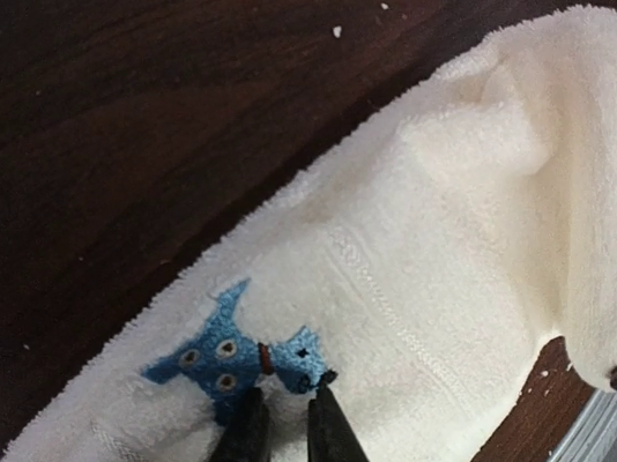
Where's the towel @ (468, 231) relative to the claw, left or right? right
Does the TCP fall short of the towel @ (468, 231) after 1.8cm along its heading? yep
